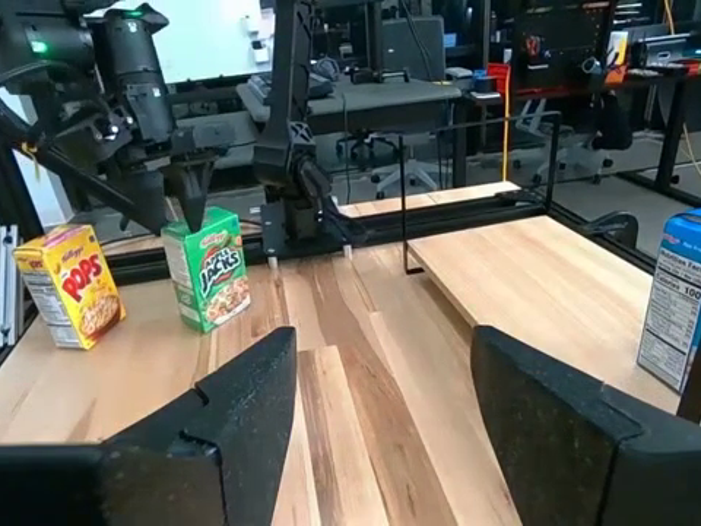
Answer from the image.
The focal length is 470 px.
From where the picture was taken, the spot at [197, 325] is about 52.5 centimeters away.
From where the picture was taken, the spot at [460, 249] is about 56.8 centimeters away.
The actual distance between the spot at [281, 333] and the spot at [460, 249] is close to 49.0 centimeters.
The spot at [193, 181] has a depth from the camera of 46.4 centimeters.
In this image, the depth of the spot at [657, 51] is roughly 249.9 centimeters.
Measured from the camera, the spot at [281, 333] is 10.1 centimeters away.
The spot at [267, 151] is at a depth of 61.7 centimeters.
